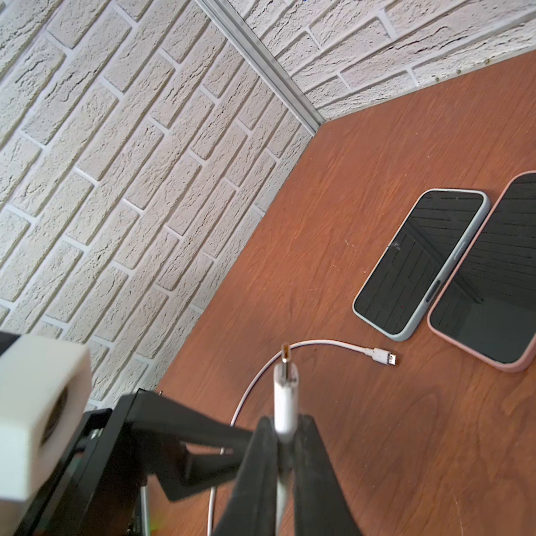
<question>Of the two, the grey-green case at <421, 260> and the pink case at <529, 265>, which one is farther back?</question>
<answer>The grey-green case is the more distant one.</answer>
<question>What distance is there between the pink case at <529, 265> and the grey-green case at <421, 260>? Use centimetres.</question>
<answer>About 8.6 cm, straight-line.</answer>
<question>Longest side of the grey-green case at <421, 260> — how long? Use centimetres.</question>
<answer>15.5 cm end to end.</answer>
